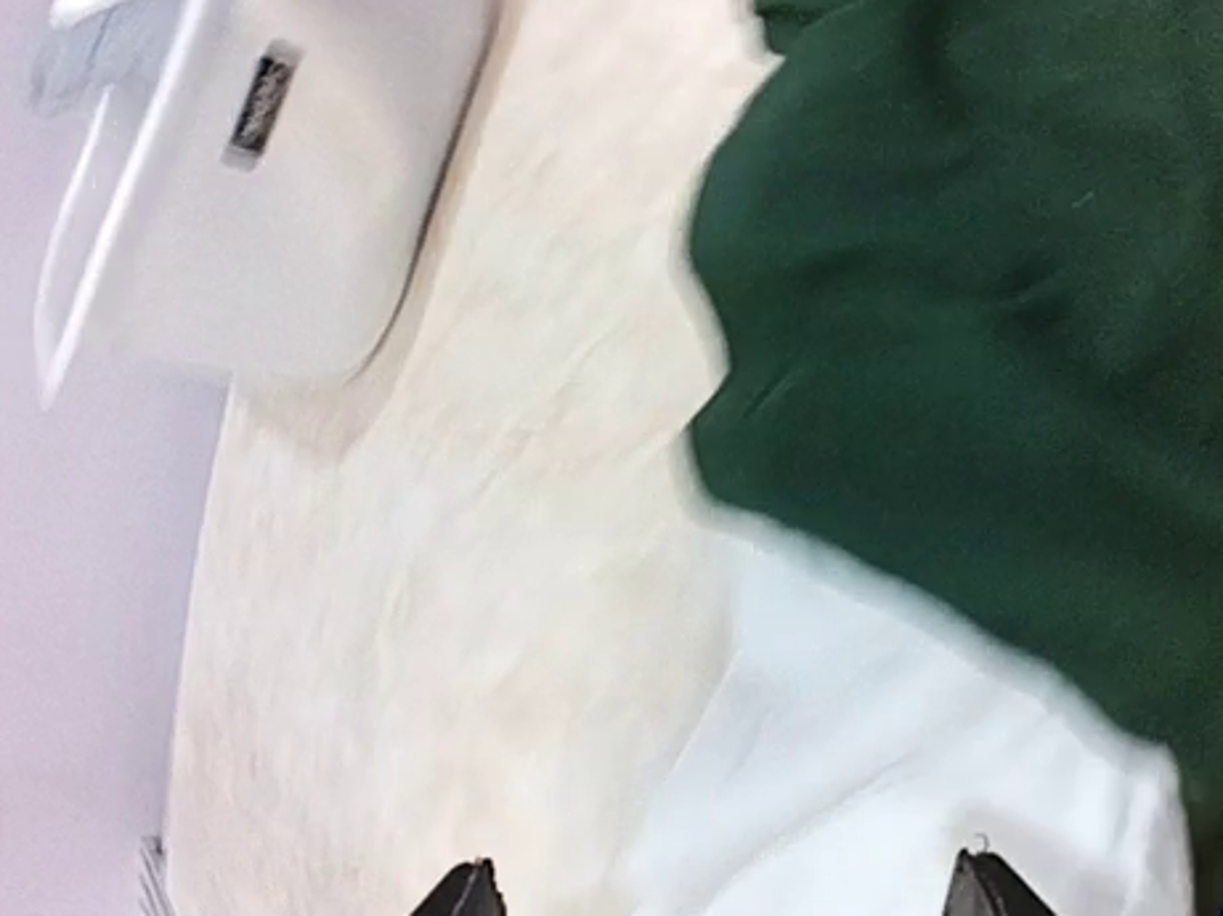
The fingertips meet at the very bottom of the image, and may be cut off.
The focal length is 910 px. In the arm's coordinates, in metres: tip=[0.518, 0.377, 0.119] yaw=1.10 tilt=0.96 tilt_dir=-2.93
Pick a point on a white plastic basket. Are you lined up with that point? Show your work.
White plastic basket: at (242, 216)
Where the gripper would land if lowered vertically: (1065, 785)
Gap right in the picture ≈ -0.254 m
Gap up in the picture ≈ 0.197 m
Picture right, in the arm's axes = (cos(yaw), sin(yaw)) = (cos(1.10), sin(1.10)) = (0.454, 0.891)
Picture up, in the arm's axes = (-sin(yaw), cos(yaw)) = (-0.891, 0.454)
Move = gap right × picture right + gap up × picture up = -0.254 × (0.454, 0.891) + 0.197 × (-0.891, 0.454) = (-0.291, -0.137) m
Target = tip + move = (0.518, 0.377) + (-0.291, -0.137) = (0.227, 0.240) m
Length of the move = √((-0.291)² + (-0.137)²) = 0.322 m
Lined up (within 0.02 m)? 0.322 ≥ 0.02, so no
